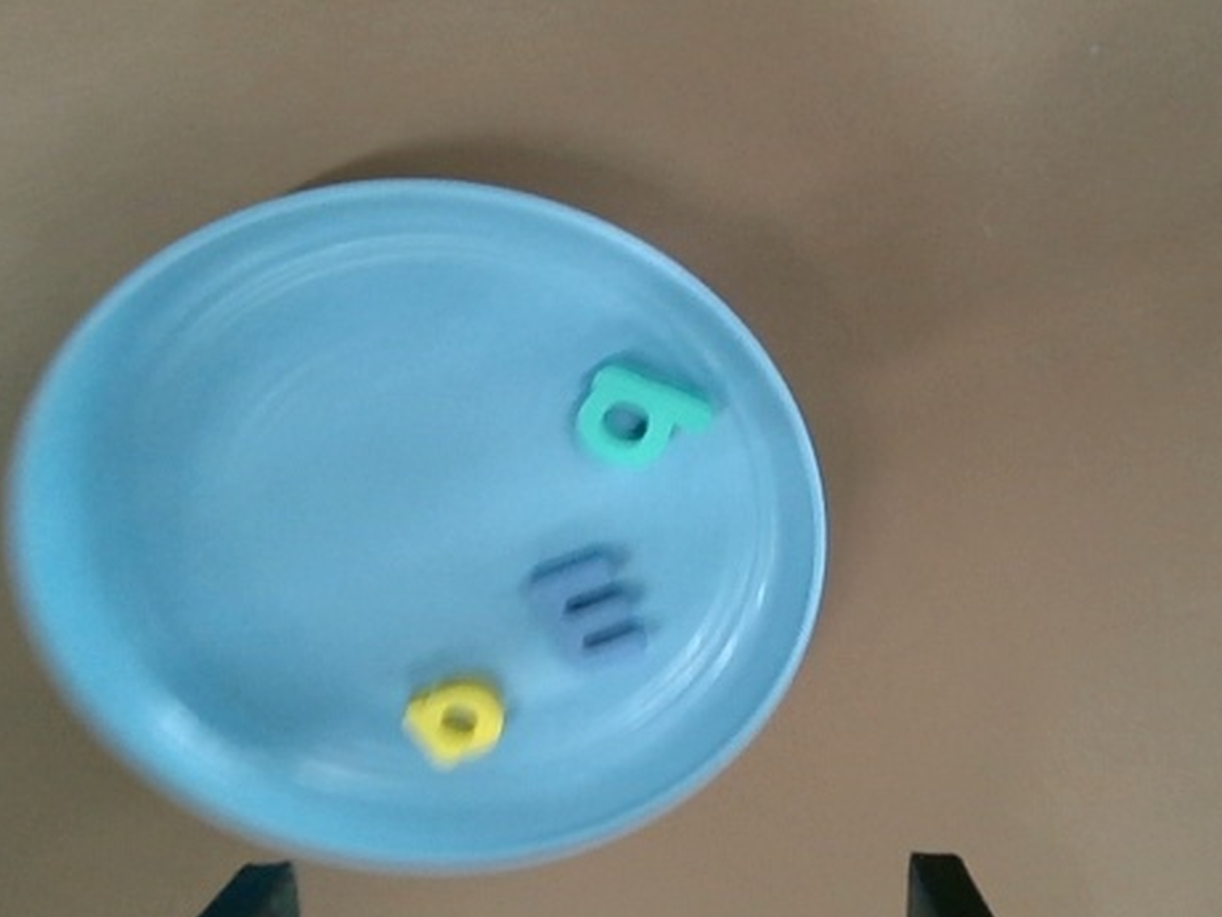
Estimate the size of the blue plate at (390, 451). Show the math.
Real size ≈ 19.5 cm
Edges: (9, 524), (823, 524)
Size in the image = 823 - 9 = 814 px
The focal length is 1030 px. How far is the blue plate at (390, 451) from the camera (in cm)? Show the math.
Depth = focal length × real size / size in the image = 1030 × 19.5 / 814 = 24.7 cm
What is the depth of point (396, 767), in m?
0.30
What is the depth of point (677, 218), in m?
0.25
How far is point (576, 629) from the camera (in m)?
0.29
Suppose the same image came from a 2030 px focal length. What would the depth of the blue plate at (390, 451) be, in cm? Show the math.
Depth = focal length × real size / size in the image = 2030 × 19.5 / 814 = 48.6 cm
